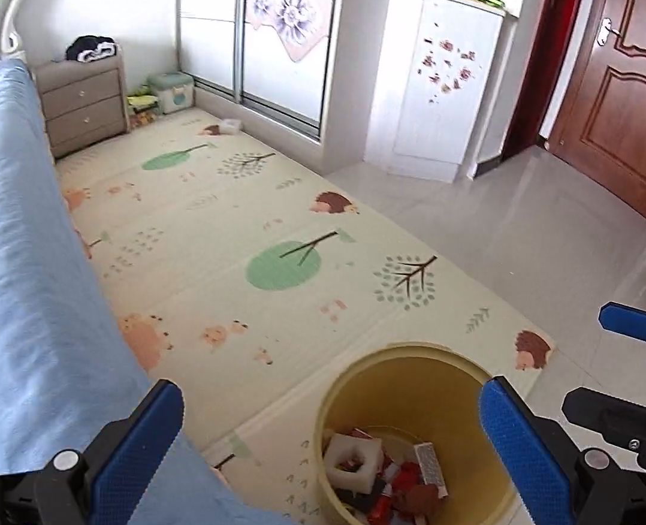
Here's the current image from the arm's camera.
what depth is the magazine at There isn't a magazine in this view.
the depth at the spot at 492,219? 1274 mm
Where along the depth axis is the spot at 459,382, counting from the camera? 496 mm
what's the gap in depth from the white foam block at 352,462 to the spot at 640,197 1043 mm
